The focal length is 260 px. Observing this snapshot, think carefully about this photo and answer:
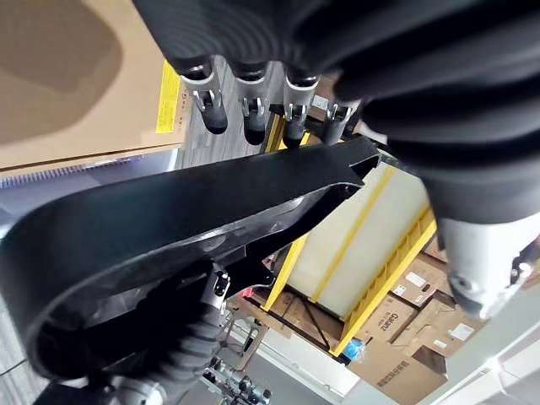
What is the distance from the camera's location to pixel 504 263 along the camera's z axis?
94 millimetres

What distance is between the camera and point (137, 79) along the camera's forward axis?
324 mm

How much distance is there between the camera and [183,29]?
7.4cm

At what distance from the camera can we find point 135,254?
0.108 meters

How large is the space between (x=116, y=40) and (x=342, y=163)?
0.284m

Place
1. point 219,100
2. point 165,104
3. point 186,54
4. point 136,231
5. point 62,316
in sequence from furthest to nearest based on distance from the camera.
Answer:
point 165,104, point 62,316, point 219,100, point 136,231, point 186,54

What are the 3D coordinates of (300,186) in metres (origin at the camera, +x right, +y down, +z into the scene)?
(0.013, -0.016, 0.137)

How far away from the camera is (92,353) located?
0.664ft

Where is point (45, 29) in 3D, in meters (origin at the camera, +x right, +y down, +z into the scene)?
(-0.194, -0.159, 0.218)

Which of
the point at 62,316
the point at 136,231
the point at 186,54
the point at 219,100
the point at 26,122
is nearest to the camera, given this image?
the point at 186,54

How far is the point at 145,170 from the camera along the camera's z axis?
518 mm

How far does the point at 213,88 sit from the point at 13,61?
0.714 feet

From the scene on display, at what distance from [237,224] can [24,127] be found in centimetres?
25.9

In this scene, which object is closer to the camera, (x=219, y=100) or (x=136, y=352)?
(x=219, y=100)

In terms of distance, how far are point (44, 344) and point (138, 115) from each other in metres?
0.300

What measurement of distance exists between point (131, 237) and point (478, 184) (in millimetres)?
116

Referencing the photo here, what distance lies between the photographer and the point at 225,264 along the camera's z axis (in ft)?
0.981

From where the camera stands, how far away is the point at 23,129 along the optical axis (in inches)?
9.40

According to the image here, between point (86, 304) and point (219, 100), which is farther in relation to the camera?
point (86, 304)

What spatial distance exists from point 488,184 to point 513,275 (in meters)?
0.069

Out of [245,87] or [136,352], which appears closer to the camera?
[245,87]

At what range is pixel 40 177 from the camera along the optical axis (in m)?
0.380

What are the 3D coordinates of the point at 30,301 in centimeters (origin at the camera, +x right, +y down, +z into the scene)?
(-8.3, 2.8, 8.9)
